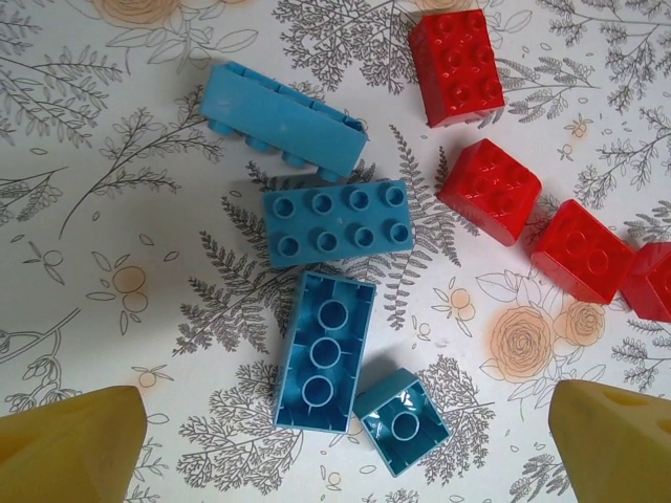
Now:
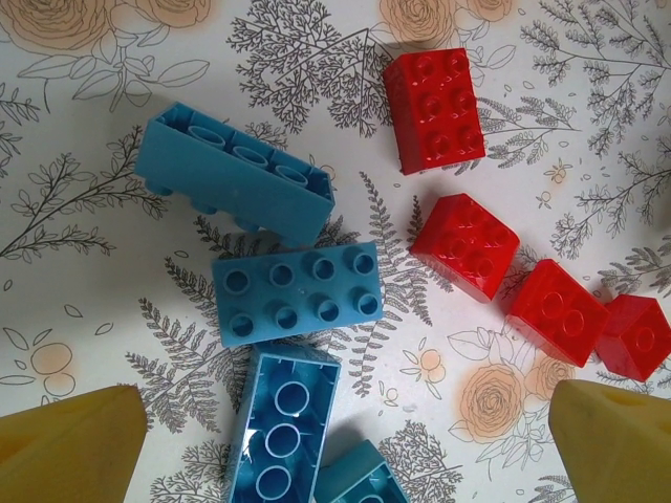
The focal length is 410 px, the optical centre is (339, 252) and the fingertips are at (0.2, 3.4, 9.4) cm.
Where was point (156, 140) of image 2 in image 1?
[218, 83]
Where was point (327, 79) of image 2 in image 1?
[359, 44]
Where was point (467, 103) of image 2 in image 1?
[485, 56]
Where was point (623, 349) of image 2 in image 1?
[650, 290]
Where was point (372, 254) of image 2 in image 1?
[402, 188]
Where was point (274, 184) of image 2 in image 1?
[316, 120]
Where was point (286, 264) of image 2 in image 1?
[326, 194]
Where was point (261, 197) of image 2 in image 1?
[305, 131]
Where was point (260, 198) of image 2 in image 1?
[304, 132]
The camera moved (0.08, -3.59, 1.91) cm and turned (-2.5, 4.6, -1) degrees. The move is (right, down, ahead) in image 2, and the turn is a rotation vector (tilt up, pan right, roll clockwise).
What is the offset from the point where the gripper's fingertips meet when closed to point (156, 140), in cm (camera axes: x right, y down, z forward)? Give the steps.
Match in image 1: (218, 83)
Lens distortion: small
Corrected for the turn = (218, 83) rotated by (2.5, -4.6, 1) degrees = (182, 54)
Shift in y = 54 - 140 = -86 px
Pixels from centre = 54 - 252 = -198 px
Depth = (focal length × move down - pixels from centre × move ahead) / shift = (410 × (-3.59) - (-198) × 1.91) / (-86) = (-1471.9 - (-378.18)) / (-86) = -1093.72 / (-86) = 12.7 cm
Right of the camera = (x - centre x) × depth / focal length = (156 - 339) × 12.7 / 410 = -5.7 cm
Down from the camera = (y - centre y) × depth / focal length = (140 - 252) × 12.7 / 410 = -3.5 cm
From the fingertips = (right, down, depth) - fingertips = (-5.7, -3.5, 12.7) - (0.2, 3.4, 9.4) = (-5.9, -6.9, 3.3) cm
Between the fingers? no
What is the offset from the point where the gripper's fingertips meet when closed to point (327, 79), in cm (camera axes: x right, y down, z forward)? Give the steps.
Match in image 1: (359, 44)
Lens distortion: small
Corrected for the turn = (359, 44) rotated by (2.5, -4.6, 1) degrees = (330, 21)
Shift in y = 21 - 79 = -58 px
Pixels from centre = 21 - 252 = -231 px
Depth = (focal length × move down - pixels from centre × move ahead) / shift = (410 × (-3.59) - (-231) × 1.91) / (-58) = (-1471.9 - (-441.21)) / (-58) = -1030.69 / (-58) = 17.8 cm
Right of the camera = (x - centre x) × depth / focal length = (327 - 339) × 17.8 / 410 = -0.5 cm
Down from the camera = (y - centre y) × depth / focal length = (79 - 252) × 17.8 / 410 = -7.5 cm
From the fingertips = (right, down, depth) - fingertips = (-0.5, -7.5, 17.8) - (0.2, 3.4, 9.4) = (-0.7, -10.9, 8.4) cm
Between the fingers? no
